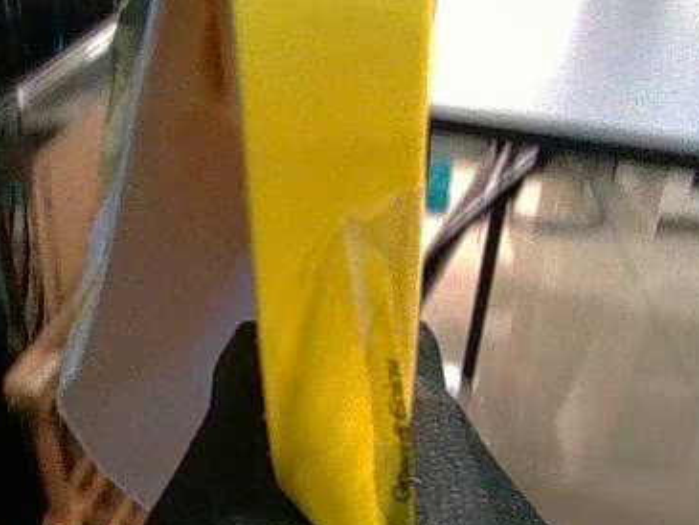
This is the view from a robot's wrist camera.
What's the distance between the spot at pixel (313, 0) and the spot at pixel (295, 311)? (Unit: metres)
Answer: 0.023 m
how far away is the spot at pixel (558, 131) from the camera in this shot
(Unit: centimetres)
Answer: Somewhere near 56.7 cm.
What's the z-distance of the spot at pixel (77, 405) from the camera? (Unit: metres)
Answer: Roughly 0.109 m.
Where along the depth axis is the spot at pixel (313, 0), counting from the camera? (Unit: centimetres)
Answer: Depth: 5.7 cm.
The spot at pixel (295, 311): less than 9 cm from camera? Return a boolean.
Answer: True
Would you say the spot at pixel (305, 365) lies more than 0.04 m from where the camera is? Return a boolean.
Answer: True
